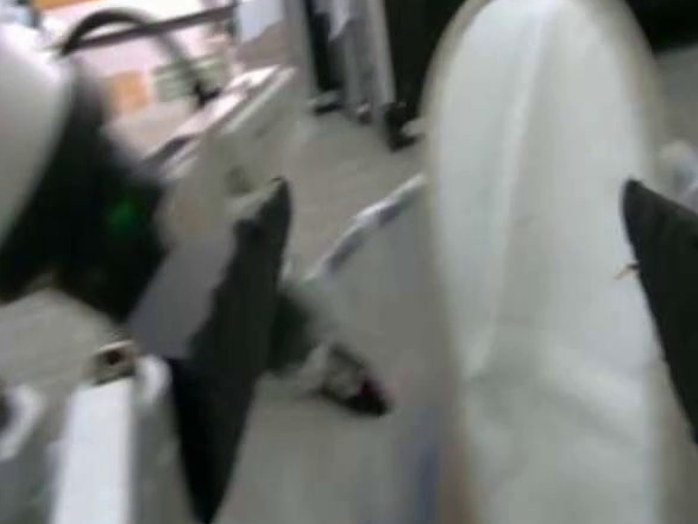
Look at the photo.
[request] Would you say point (616,162) sits under 27 cm away from the camera?
(A) No (B) Yes
[reply] B
[request] Depth reading at point (100,128)?
(A) 12.9 cm (B) 19.5 cm
[reply] B
[request] Quick one: depth of the slipper at (545,298)?
(A) 21.3 cm (B) 2.3 cm (C) 4.8 cm (D) 10.1 cm
[reply] A
[request] Is point (535,340) located more distant from the camera compared to point (6,333)?
(A) No (B) Yes
[reply] A
[request] Work out how far point (452,254) is from the camera's viewpoint.
(A) 23.4 cm (B) 11.3 cm (C) 101.4 cm (D) 48.7 cm
[reply] A
[request] What's the distance to point (567,143) from the camera position?
(A) 37.8 cm (B) 21.1 cm
[reply] B
[request] If I'm looking through this camera, how far away is point (529,352)?
(A) 46.7 cm (B) 21.5 cm
[reply] B
[request] How far do you reckon point (529,352) is from the slipper at (545,298)?
[reply] 1.7 cm
